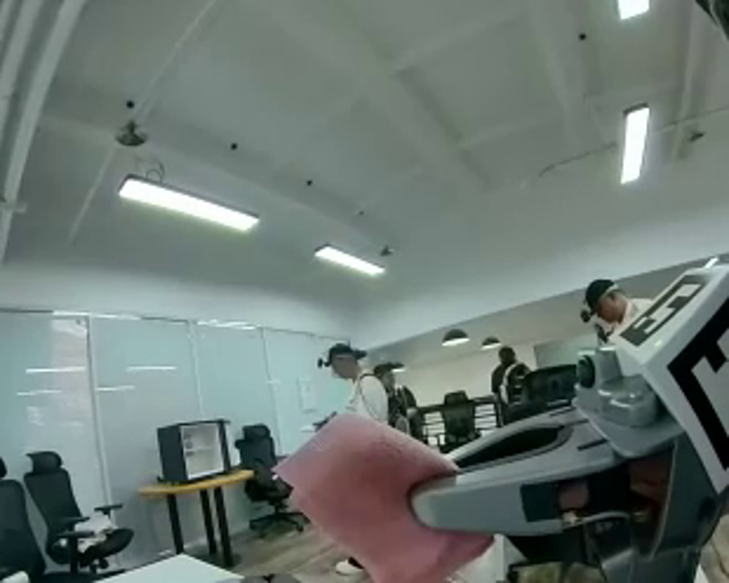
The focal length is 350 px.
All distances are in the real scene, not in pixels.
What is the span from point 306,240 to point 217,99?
2328mm

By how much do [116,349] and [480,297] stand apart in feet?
16.535

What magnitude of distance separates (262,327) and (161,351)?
1.511m

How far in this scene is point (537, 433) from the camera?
19.4cm

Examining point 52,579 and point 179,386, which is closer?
point 52,579

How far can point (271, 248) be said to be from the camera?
477.8cm

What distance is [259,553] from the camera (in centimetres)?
232.5

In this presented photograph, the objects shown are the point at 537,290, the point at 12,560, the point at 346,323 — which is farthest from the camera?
the point at 346,323

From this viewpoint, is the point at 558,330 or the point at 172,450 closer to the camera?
the point at 172,450

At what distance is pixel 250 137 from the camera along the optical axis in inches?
132.53

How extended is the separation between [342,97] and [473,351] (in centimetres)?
477.2

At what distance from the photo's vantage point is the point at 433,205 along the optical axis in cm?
541.1

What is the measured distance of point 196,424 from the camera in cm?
247.1

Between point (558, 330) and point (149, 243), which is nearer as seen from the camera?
point (149, 243)

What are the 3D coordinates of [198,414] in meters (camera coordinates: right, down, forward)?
(-1.675, 1.214, 3.188)

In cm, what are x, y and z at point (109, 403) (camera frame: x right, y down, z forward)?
(-220.8, 87.1, 245.2)

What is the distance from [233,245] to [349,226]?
154.3cm

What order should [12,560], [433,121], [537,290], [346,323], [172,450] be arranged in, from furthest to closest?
[346,323]
[537,290]
[433,121]
[172,450]
[12,560]

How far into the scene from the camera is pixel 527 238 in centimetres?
558.9

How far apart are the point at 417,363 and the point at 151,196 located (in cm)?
530.2

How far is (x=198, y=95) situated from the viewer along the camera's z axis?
2729mm

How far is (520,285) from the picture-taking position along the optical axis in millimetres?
5491

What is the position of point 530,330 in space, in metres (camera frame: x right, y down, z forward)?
(2.861, 0.550, 6.237)
